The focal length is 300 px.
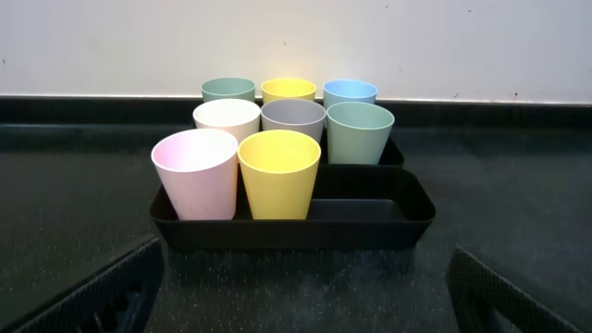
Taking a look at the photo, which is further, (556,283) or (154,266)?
(556,283)

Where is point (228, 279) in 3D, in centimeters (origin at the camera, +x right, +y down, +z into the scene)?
(-5.3, 9.7, 25.9)

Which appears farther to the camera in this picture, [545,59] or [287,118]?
[545,59]

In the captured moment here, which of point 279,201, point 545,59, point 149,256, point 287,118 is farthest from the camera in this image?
point 545,59

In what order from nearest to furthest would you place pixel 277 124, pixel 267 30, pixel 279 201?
pixel 279 201, pixel 277 124, pixel 267 30

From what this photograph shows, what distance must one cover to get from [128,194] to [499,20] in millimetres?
559

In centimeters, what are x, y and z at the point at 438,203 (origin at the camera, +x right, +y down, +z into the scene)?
(17.4, 4.3, 34.8)

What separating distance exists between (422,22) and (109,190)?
1.561ft

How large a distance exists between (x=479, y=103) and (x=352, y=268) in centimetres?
38.6

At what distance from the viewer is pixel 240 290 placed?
24.9 cm

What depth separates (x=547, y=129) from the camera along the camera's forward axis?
1.687ft

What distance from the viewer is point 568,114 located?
0.50 m

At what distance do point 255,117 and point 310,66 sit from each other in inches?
6.54

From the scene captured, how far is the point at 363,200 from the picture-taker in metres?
0.35

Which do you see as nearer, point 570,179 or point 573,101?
point 570,179

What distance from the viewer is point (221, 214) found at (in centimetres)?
27.7

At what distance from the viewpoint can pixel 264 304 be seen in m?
0.24

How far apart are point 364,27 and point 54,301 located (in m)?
0.46

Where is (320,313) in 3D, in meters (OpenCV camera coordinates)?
(0.024, 0.114, 0.235)

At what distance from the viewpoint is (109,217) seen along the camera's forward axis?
32.0 centimetres

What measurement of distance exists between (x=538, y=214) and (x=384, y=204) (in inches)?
6.91

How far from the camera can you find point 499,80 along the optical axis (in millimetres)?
479

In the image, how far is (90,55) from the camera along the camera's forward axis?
44.3 cm
